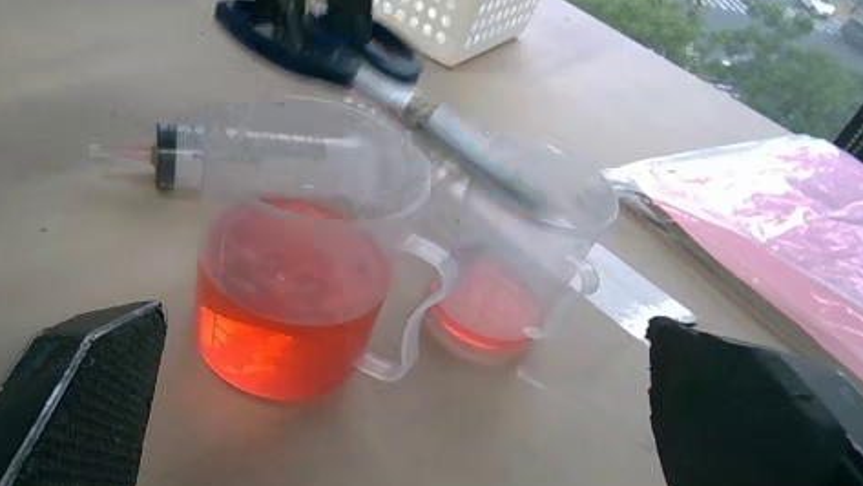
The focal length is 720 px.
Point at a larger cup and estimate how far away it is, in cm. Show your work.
Position in the image: (263, 335)
Opposite edges: (326, 101), (326, 391)
Size in pixels = 391 - 101 = 290 px
Real size ~ 12.6 cm
Distance from the camera = focal length * real size / size in pixels = 720 * 12.6 / 290 = 31.3 cm
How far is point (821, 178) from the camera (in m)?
0.547
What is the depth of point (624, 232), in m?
0.477
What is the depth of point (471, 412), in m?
0.334
